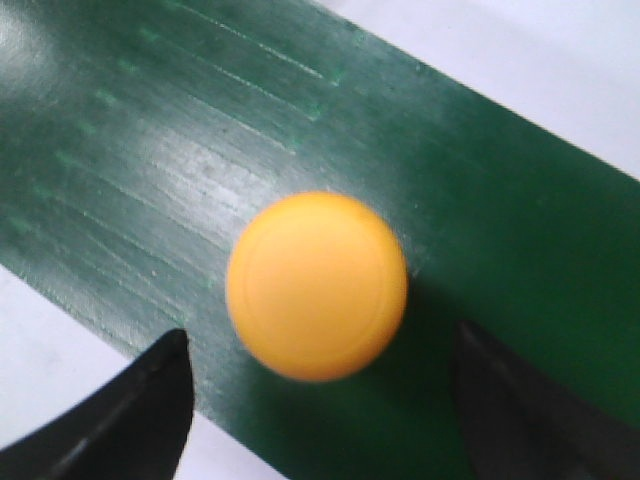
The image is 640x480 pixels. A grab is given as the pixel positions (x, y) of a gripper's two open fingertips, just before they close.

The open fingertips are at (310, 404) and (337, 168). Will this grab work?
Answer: Yes

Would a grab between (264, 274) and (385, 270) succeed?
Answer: No

